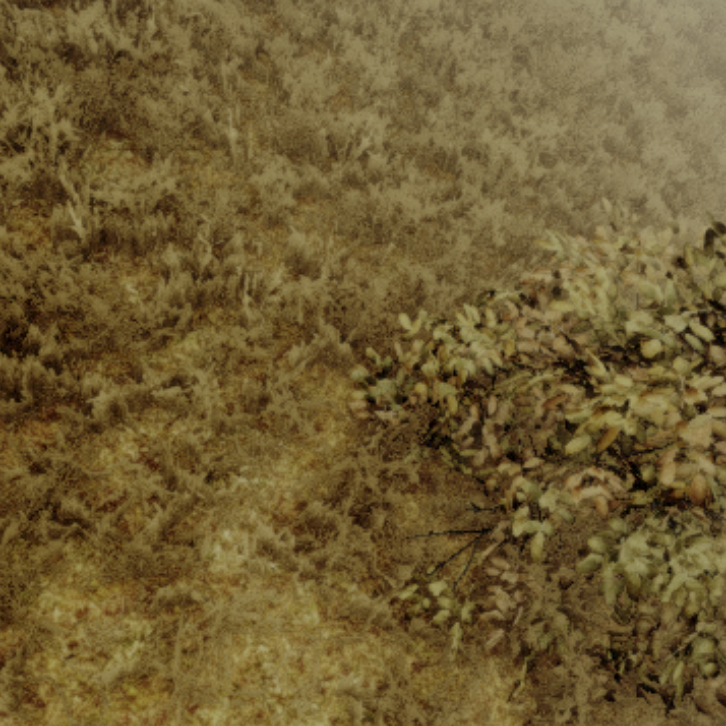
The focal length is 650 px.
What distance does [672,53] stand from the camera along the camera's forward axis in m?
7.51

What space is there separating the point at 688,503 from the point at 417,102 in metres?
4.73

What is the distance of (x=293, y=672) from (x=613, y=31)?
25.0 ft

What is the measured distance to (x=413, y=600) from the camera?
3848mm

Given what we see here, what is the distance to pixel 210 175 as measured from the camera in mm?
5543

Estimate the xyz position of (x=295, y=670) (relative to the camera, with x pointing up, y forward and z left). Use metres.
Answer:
(-1.79, 3.84, 0.36)

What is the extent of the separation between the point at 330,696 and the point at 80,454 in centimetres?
195

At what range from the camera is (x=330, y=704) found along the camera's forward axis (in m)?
3.78

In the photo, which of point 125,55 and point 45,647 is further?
point 125,55

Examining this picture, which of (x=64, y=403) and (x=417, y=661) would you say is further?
(x=64, y=403)

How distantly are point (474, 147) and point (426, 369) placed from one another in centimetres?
348

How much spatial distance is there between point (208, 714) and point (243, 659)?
12.3 inches

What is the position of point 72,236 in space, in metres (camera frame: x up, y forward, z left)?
(0.83, 4.81, 1.89)

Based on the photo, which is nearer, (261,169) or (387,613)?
(387,613)

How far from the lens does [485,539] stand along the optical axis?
14.5 ft

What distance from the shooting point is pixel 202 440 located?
4415 mm

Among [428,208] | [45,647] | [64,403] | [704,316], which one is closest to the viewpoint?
[704,316]

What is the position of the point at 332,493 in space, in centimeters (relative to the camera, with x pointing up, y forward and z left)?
(-83, 417, 16)

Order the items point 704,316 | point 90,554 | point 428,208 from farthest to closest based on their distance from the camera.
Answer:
point 428,208
point 90,554
point 704,316

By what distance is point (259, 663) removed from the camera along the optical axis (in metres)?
3.82

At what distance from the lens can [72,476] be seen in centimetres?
390

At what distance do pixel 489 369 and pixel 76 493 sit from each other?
91.3 inches

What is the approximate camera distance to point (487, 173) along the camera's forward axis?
5932 millimetres
